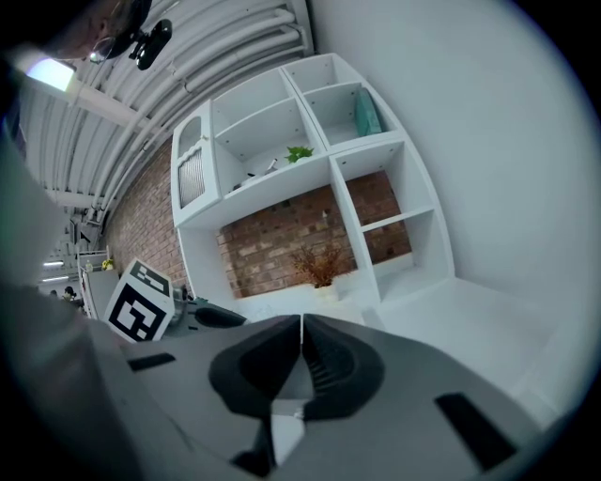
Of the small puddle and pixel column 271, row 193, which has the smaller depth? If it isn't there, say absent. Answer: absent
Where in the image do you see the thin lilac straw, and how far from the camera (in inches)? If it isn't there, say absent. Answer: absent
